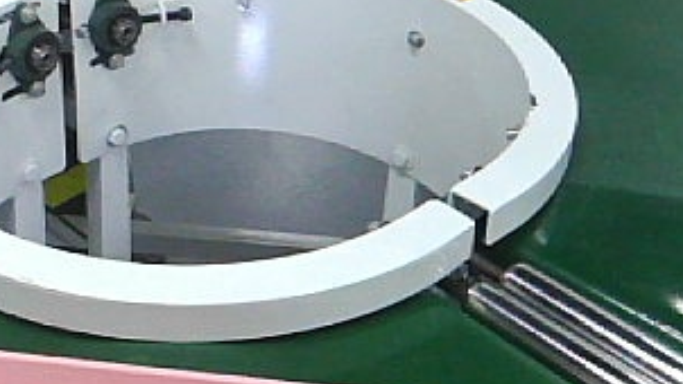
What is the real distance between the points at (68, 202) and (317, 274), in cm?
116.1
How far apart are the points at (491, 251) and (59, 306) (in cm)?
33.5
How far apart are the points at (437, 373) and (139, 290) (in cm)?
20.2
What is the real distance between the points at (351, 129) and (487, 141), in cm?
21.2
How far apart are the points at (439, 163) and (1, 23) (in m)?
0.494
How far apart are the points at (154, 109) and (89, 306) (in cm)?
58.3
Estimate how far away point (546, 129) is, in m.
0.916
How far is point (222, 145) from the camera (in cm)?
244.9
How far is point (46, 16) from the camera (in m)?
1.167
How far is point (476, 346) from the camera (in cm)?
75.4
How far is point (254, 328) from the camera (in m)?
0.737
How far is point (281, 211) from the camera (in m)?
2.212
